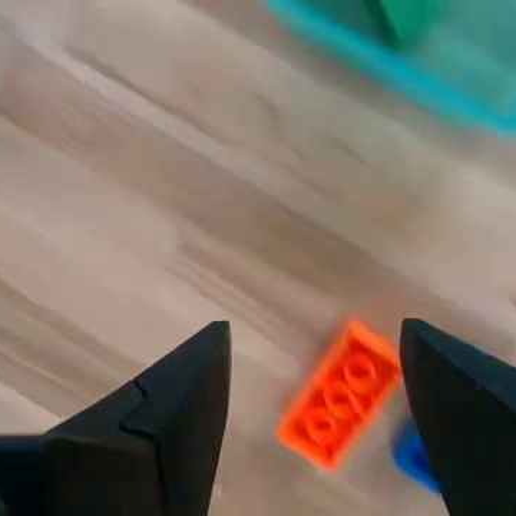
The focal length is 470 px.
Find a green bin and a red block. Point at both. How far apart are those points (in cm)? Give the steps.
Green bin: pixel (483, 52), depth ≈ 20.6 cm
Red block: pixel (340, 394), depth ≈ 21.6 cm
Difference in the image plane ≈ 16.7 cm
Depth difference = 21.6 − 20.6 = 1.0 cm
Straight-line distance = √(difference in the image plane² + depth difference²) = √(16.7² + 1.0²) = 16.7 cm
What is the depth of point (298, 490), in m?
0.251
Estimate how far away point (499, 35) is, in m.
0.204
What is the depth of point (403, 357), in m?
0.102
